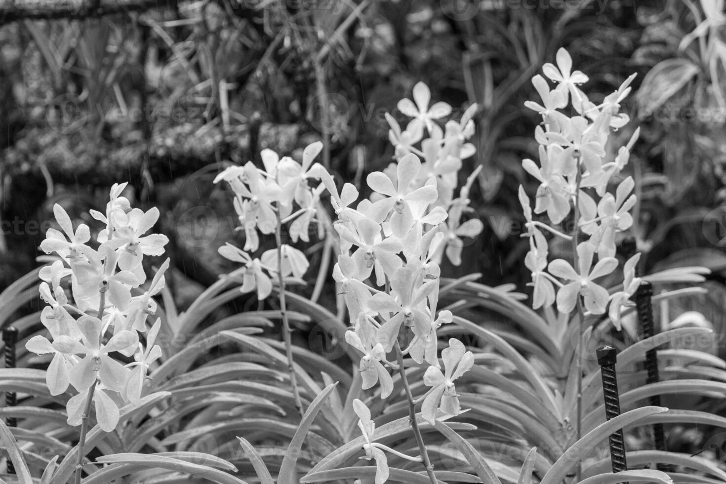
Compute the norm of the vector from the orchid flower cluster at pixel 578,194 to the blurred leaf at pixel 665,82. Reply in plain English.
Straight line: 0.74m.

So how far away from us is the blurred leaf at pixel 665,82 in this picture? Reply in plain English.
1.55m from the camera.

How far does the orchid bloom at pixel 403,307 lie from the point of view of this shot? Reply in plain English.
Roughly 0.74m from the viewpoint.

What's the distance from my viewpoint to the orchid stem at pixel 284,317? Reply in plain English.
Approximately 0.94m.

